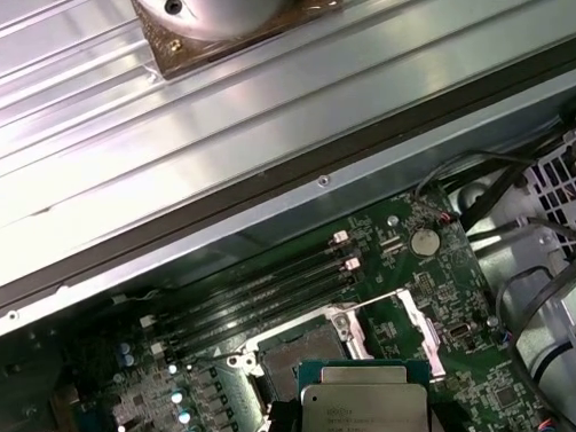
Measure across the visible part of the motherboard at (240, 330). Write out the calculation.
Physical span ≈ 29.8 cm
Edge pixels: (85, 331), (503, 330)
Apparent span = √((503 − 85)² + (331 − 330)²) = 418 px
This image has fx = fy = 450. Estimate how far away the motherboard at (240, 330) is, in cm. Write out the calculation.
Depth = focal length × physical span / apparent span = 450 × 29.8 / 418 = 32.1 cm
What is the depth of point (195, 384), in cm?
32.4
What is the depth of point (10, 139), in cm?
37.0
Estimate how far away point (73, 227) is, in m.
0.36
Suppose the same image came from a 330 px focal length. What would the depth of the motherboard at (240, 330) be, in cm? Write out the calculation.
Depth = focal length × physical span / apparent span = 330 × 29.8 / 418 = 23.5 cm
